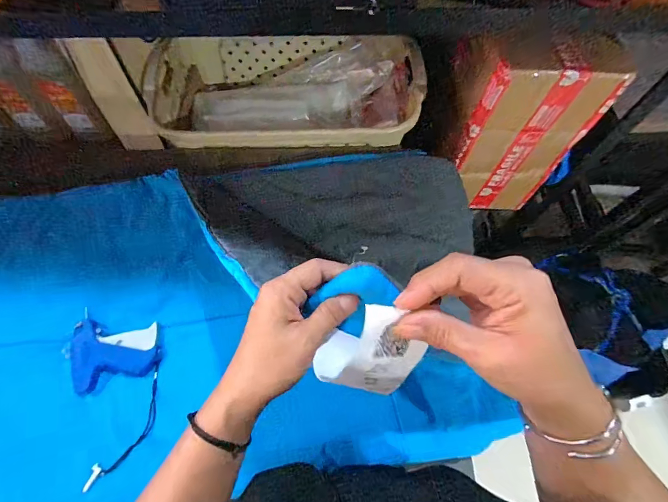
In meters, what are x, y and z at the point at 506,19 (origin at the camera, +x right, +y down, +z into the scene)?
(0.288, -0.391, 0.634)

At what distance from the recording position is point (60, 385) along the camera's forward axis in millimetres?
542

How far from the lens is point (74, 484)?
0.50 m

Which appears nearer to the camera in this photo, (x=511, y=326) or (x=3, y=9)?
(x=511, y=326)

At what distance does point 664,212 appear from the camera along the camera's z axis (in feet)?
4.47

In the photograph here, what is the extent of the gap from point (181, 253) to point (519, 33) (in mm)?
673

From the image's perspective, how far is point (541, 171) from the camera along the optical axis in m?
0.79

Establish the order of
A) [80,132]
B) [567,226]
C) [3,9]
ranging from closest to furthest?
[3,9]
[80,132]
[567,226]

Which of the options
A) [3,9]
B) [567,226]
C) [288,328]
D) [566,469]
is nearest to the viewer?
[288,328]

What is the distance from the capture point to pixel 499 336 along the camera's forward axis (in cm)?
21.4

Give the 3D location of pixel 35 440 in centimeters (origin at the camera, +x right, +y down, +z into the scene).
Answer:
(-42.5, 26.8, 51.1)

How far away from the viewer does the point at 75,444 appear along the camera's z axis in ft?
1.69

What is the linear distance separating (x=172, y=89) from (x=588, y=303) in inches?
44.68

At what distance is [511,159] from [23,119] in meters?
1.17

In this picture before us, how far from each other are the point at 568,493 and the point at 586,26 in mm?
613

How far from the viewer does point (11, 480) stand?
48.4cm

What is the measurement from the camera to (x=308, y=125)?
76.9 centimetres

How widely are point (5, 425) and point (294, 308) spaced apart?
1.722 ft

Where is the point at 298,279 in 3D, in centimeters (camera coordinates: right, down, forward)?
(-2.8, 2.1, 27.8)

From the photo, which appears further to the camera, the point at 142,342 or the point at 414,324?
the point at 142,342

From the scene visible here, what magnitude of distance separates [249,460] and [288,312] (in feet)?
0.94

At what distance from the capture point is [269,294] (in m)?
0.27

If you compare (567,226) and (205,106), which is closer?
(205,106)
